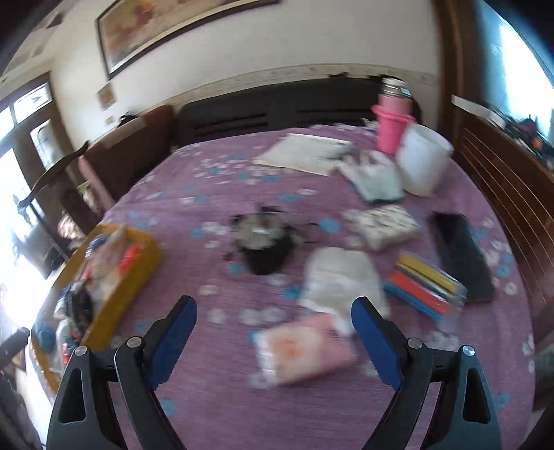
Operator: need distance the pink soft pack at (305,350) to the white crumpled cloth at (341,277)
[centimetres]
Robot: About 8.5 centimetres apart.
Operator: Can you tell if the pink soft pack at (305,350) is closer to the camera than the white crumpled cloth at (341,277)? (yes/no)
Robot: Yes.
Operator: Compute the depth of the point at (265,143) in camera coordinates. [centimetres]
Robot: The depth is 55.6 centimetres.
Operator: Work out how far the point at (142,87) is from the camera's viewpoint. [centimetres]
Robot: Looks like 137.9 centimetres.
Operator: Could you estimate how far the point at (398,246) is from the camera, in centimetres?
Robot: The depth is 24.3 centimetres.
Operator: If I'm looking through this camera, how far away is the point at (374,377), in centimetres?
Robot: That's 14.8 centimetres.
